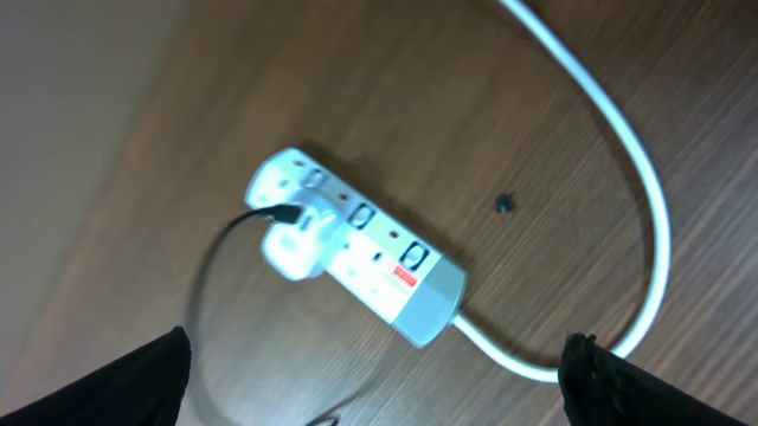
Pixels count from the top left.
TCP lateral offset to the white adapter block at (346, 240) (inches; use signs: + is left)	+1.0
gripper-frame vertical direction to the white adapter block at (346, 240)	down
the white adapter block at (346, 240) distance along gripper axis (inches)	7.9
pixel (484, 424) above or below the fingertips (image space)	below
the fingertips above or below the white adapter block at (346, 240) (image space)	below
